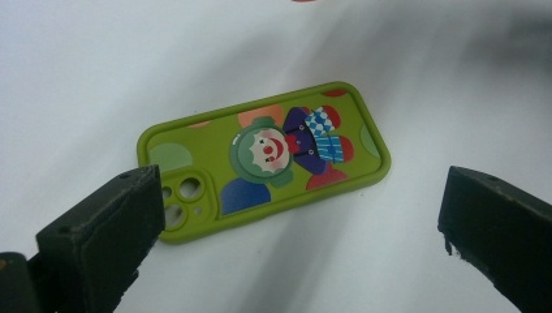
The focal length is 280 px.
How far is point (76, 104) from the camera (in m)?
0.20
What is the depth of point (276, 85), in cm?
20.9
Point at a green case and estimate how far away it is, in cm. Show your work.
Pixel: (255, 158)
Opposite edges: (248, 104), (279, 212)
Size in the image = √((279 - 248)² + (212 - 104)²) = 112 px
Physical size ≈ 7.3 cm
Distance from the camera = focal length × physical size / size in the image = 280 × 7.3 / 112 = 18.2 cm
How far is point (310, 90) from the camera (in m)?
0.19
